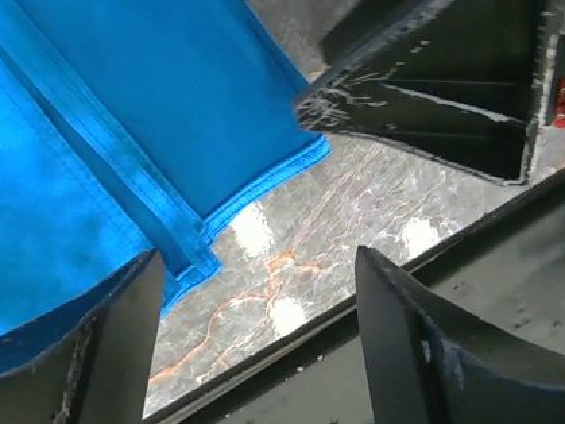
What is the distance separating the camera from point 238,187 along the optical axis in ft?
0.698

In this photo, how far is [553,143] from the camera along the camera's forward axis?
0.299 meters

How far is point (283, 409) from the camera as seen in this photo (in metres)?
0.273

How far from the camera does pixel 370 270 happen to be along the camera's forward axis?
0.136 metres

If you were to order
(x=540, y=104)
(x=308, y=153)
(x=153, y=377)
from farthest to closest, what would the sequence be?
(x=153, y=377) → (x=308, y=153) → (x=540, y=104)

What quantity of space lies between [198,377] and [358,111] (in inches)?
5.70

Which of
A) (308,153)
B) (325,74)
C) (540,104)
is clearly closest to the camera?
(540,104)

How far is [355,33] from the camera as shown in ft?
0.644

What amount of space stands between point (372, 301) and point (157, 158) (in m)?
0.106

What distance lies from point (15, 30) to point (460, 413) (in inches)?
6.58

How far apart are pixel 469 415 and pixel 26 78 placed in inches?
6.42

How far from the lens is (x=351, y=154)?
0.797 feet

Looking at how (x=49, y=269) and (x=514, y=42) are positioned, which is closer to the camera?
(x=514, y=42)

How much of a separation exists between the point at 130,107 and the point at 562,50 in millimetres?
138

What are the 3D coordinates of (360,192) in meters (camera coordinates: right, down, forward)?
(0.037, -0.009, 0.252)

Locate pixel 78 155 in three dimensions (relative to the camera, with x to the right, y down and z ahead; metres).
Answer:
(-0.072, -0.020, 0.185)

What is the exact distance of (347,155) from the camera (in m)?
0.243

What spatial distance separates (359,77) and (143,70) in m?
0.076

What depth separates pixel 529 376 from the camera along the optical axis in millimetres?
71

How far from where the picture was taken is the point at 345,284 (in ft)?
0.872

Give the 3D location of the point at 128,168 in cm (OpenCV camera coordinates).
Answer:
(-5.7, -1.6, 19.4)

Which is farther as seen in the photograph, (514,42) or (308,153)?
(308,153)

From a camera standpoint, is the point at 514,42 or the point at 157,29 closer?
the point at 514,42
